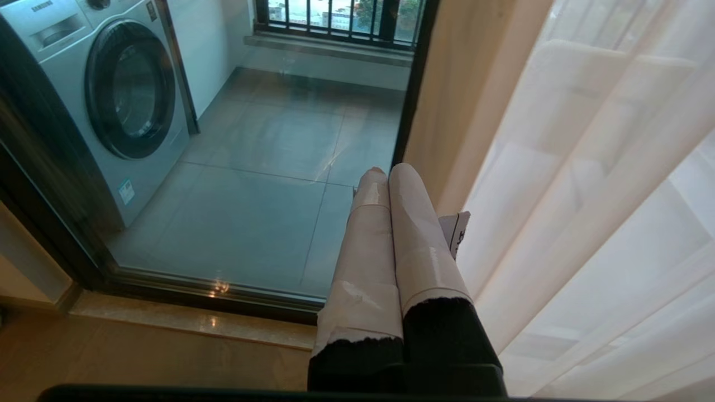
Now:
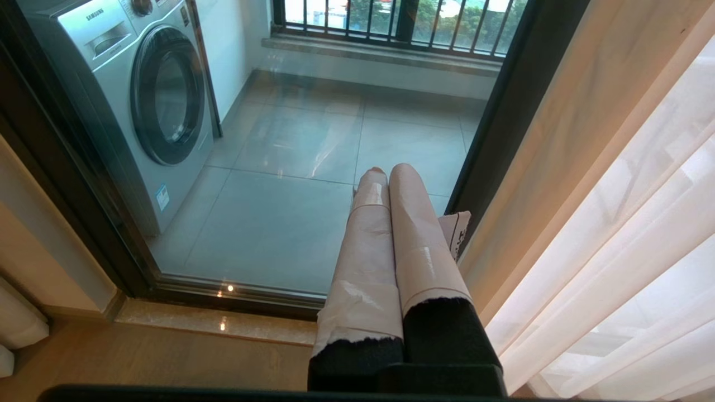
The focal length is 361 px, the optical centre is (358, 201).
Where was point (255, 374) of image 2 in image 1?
[206, 374]
